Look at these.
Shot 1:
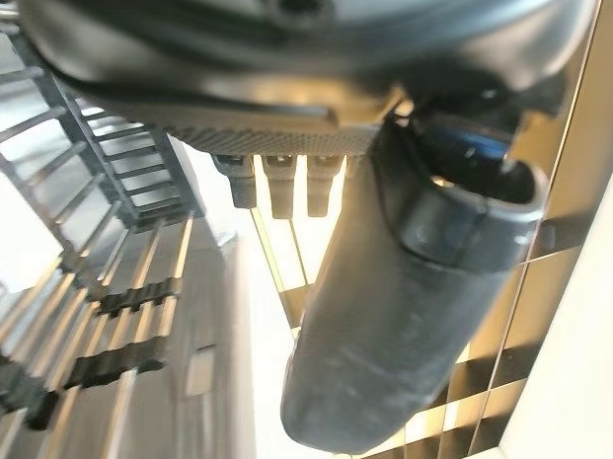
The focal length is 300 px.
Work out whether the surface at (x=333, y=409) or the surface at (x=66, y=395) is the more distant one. the surface at (x=66, y=395)
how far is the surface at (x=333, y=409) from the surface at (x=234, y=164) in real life 89 millimeters
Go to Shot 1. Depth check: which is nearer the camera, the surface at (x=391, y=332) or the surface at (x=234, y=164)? the surface at (x=391, y=332)
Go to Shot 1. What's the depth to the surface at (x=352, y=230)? 61 millimeters
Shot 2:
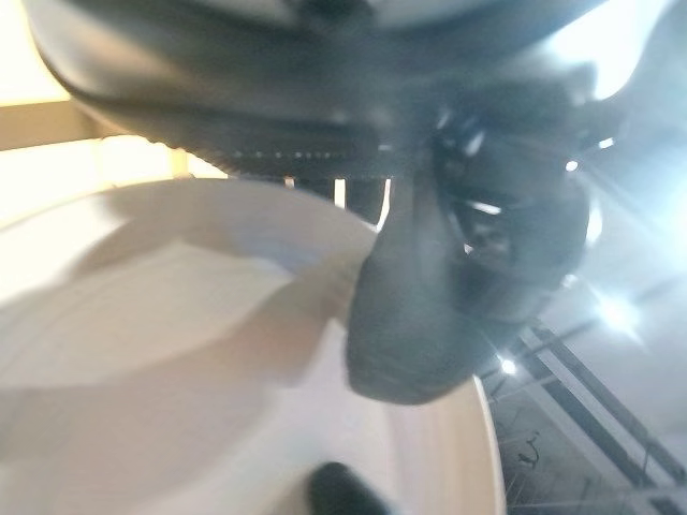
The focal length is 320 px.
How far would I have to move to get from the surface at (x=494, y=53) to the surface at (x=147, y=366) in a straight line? 89 millimeters
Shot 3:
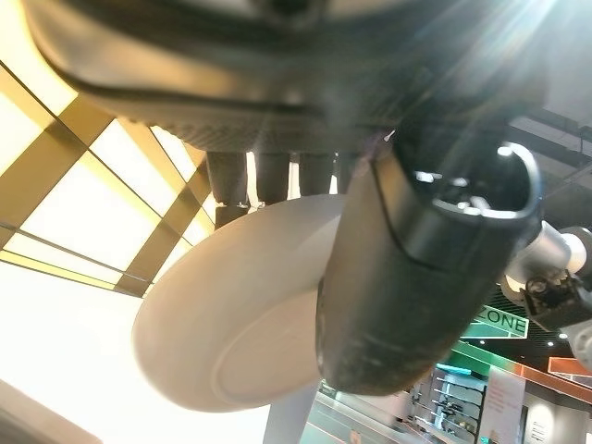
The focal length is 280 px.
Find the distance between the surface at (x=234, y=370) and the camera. 104 millimeters
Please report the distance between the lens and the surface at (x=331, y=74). 47 millimeters
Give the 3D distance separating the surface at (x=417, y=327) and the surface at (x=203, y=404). 92 millimeters
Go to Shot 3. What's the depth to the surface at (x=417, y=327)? 62 millimeters
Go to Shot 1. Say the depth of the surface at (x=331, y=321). 68 millimeters
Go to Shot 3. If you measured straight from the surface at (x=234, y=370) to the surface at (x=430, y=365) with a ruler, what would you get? 69 millimeters
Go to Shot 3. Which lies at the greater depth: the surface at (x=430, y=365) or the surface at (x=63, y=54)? the surface at (x=430, y=365)
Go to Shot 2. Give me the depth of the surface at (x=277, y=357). 78 millimeters
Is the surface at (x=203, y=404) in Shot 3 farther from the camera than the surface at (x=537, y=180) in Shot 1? yes
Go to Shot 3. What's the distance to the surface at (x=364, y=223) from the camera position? 59 millimeters
